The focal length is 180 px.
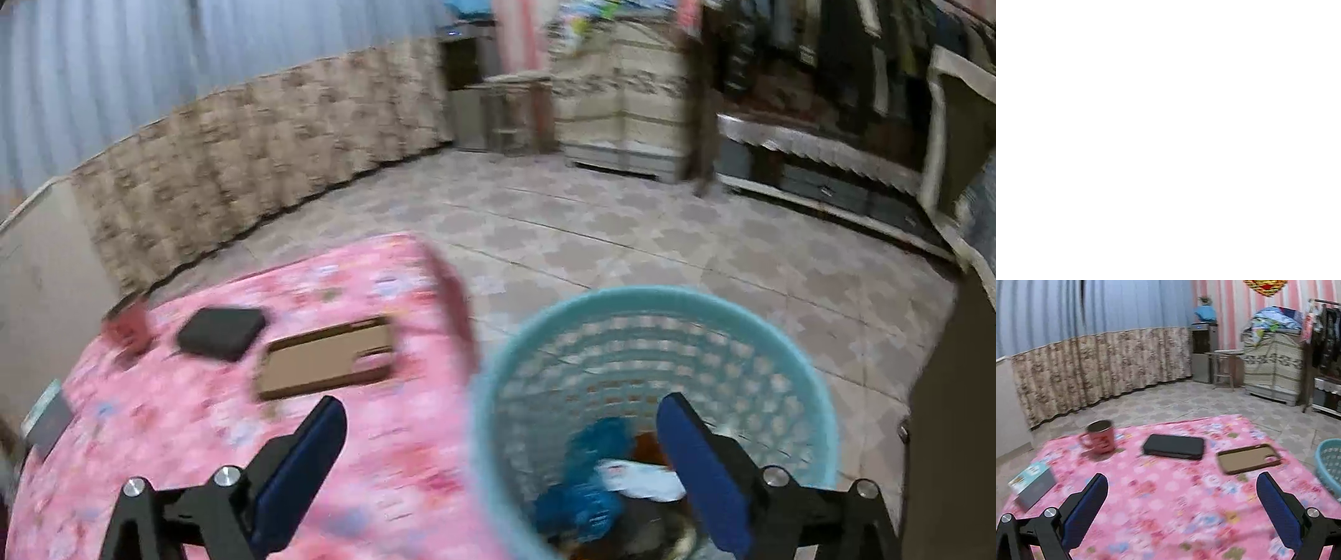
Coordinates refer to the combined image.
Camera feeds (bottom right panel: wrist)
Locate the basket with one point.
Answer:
(1337,444)

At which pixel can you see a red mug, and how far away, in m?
(1100, 437), 0.432 m

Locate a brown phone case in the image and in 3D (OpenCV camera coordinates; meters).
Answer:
(1249, 459), at (0.185, 0.091, 0.384)

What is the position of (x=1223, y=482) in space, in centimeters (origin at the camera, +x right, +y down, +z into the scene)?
(10.8, 12.4, 33.1)

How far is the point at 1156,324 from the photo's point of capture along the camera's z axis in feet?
8.515

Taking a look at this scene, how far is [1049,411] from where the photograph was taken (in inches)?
78.32

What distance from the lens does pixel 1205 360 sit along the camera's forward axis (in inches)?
111.65

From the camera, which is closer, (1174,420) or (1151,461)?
(1151,461)

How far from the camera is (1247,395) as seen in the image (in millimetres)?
2265

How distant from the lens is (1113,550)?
0.700ft

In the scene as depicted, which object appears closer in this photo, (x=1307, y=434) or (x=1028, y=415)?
(x=1307, y=434)

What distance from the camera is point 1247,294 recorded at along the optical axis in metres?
2.096

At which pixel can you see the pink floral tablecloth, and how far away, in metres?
(1181, 531), 0.240 metres

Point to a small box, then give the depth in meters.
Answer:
(1032, 482), 0.293 meters

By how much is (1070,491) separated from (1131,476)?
0.145 m

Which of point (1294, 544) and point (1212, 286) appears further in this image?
point (1212, 286)

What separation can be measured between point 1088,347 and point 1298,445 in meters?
2.525

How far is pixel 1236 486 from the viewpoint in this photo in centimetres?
31.6

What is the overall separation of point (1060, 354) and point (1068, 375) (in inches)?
11.87

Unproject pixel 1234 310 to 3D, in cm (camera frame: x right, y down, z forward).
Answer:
(101.6, -175.3, 238.7)

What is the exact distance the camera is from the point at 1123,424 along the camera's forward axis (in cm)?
176.4

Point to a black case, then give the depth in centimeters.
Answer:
(1173, 446), 44.3 centimeters

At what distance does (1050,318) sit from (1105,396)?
1371 mm
